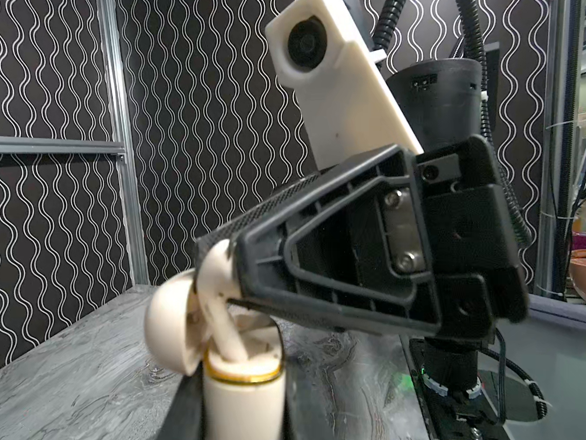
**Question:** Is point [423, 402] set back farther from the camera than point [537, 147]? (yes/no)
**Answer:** no

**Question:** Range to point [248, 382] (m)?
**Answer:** approx. 0.069 m

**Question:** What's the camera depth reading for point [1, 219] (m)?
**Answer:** approx. 0.516 m

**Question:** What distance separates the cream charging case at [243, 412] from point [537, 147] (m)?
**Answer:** approx. 0.778 m

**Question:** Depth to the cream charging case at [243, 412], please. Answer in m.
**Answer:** approx. 0.068 m

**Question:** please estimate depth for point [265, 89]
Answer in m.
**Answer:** approx. 0.718 m

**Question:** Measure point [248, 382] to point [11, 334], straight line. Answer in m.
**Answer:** approx. 0.758 m

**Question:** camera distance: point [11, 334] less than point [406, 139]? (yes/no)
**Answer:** no

